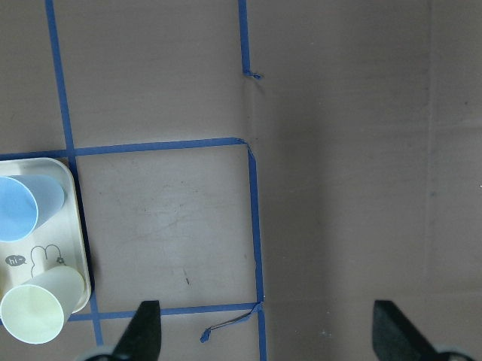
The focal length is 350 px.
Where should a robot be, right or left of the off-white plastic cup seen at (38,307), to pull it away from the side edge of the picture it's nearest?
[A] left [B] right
B
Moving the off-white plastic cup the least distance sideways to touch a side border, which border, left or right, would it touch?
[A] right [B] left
B
